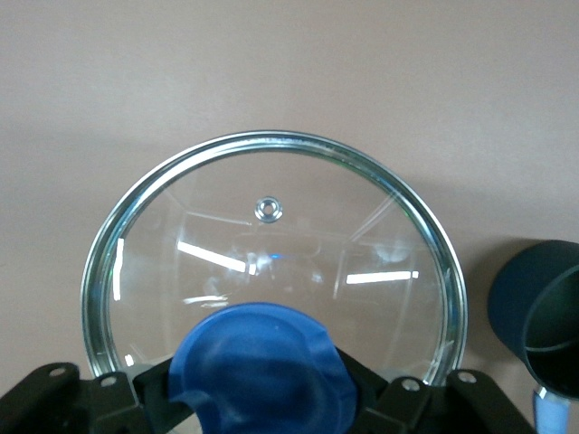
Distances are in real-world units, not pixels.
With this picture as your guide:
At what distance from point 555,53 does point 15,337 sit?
0.746 metres

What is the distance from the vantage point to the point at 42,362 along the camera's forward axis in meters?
0.469

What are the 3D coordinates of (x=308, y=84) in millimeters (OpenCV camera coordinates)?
(18, -154, 394)

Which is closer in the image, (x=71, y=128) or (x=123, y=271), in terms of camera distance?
(x=123, y=271)

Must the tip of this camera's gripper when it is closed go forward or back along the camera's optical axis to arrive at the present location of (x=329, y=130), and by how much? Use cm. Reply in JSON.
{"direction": "forward", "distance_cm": 24.0}

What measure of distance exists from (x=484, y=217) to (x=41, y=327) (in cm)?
58.5

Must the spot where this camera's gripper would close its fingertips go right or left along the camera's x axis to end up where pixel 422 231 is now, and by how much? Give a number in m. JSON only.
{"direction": "right", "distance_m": 0.072}

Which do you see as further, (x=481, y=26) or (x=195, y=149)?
(x=481, y=26)

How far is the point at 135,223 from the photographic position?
0.568 feet

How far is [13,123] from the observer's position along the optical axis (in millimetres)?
404

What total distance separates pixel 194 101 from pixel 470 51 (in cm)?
31.4

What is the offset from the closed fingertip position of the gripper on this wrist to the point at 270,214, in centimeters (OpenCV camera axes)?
(-0.6, -6.7, 10.0)

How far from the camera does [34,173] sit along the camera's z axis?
16.39 inches

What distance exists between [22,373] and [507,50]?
2.395 ft

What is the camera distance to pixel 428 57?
38.7cm

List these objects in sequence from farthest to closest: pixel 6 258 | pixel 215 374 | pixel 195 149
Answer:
1. pixel 6 258
2. pixel 195 149
3. pixel 215 374

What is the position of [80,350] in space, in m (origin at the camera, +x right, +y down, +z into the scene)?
(-0.284, 0.174, 0.467)

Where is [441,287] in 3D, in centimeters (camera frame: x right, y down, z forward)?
(7.3, 3.3, 17.1)

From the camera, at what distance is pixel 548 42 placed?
1.259 feet

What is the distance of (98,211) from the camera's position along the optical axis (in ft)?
1.396

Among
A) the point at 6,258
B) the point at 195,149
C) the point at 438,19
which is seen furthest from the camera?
the point at 6,258

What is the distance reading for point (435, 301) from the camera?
17.1 cm

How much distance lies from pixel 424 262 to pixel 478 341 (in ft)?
1.212

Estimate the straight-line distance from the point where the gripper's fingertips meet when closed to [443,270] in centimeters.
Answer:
9.2

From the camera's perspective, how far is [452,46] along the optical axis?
1.262 feet

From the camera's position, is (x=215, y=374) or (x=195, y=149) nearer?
(x=215, y=374)

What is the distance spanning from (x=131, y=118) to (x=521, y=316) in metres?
0.488
